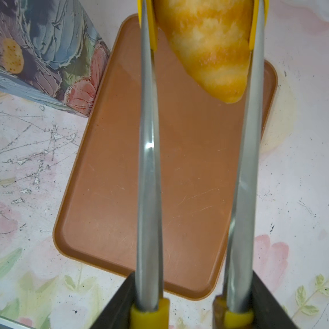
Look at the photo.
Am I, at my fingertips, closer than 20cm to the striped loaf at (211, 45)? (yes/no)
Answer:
yes
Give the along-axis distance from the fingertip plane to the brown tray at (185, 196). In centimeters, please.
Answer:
20.5
